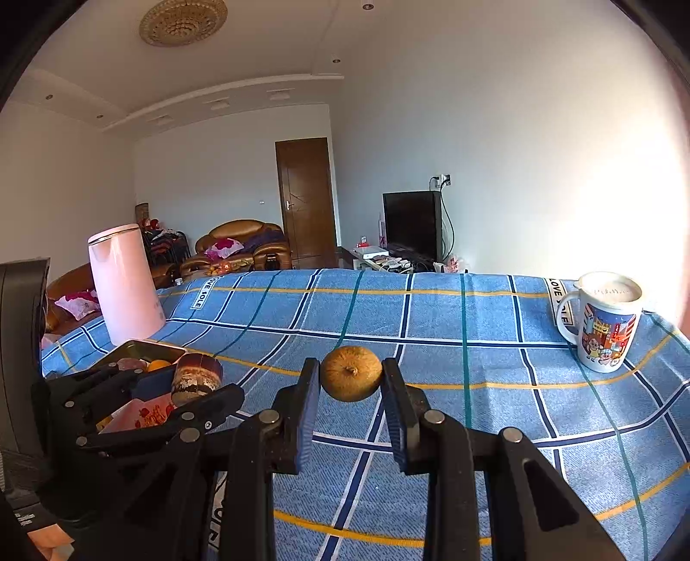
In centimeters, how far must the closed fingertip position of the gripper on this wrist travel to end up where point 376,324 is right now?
22.3

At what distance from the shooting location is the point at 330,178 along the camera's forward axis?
423.2 cm

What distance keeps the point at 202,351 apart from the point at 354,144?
3.346 metres

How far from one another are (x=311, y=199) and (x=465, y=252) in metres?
3.373

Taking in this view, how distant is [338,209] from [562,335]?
446.4cm

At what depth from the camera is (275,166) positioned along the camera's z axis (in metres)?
3.881

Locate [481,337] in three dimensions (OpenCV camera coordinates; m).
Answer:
(0.166, 0.050, 0.298)

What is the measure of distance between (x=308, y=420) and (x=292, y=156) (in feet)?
15.172

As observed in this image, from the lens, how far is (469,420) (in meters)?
0.190

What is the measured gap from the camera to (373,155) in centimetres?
253.2

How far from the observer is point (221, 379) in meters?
0.153

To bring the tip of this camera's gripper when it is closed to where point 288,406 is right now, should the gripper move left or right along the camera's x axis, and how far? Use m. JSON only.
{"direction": "left", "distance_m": 0.021}

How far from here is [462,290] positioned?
34.7cm

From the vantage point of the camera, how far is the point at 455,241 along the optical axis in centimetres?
158.2

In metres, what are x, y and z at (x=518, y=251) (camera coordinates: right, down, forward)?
(0.830, -0.224, 1.086)

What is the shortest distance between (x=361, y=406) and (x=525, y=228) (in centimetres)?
120.8

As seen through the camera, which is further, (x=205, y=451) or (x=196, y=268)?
(x=196, y=268)

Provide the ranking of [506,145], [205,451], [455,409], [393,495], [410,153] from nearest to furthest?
[205,451] → [393,495] → [455,409] → [506,145] → [410,153]

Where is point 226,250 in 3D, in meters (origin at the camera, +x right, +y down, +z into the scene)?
(-1.627, -0.630, 3.234)

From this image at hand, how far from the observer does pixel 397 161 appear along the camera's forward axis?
2.057 meters

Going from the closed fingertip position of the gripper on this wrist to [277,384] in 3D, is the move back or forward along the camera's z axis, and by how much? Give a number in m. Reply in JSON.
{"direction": "forward", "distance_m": 0.137}

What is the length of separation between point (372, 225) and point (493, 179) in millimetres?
1938

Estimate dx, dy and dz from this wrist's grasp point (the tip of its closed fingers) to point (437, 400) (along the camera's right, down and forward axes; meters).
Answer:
(0.081, 0.059, 0.093)

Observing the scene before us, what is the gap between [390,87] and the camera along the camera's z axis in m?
1.786

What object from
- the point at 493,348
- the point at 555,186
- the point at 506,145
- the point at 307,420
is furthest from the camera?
the point at 506,145

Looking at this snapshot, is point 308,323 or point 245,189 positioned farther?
point 245,189

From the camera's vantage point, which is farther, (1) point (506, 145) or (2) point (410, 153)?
(2) point (410, 153)
